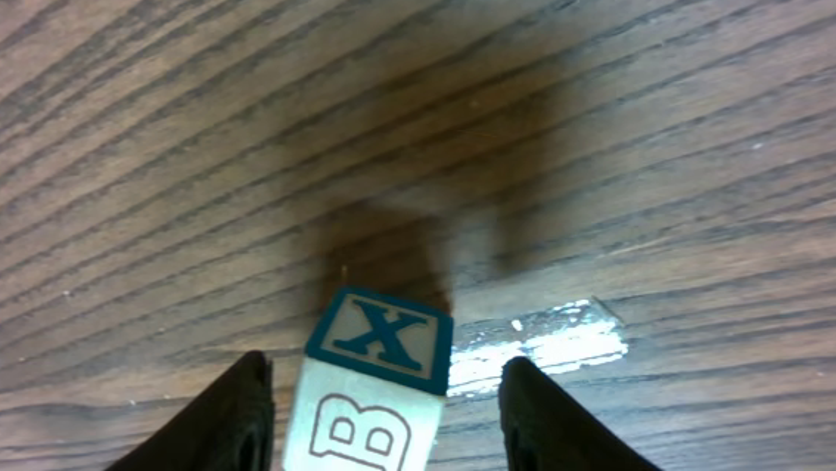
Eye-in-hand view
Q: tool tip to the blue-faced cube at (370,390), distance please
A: 0.3 in
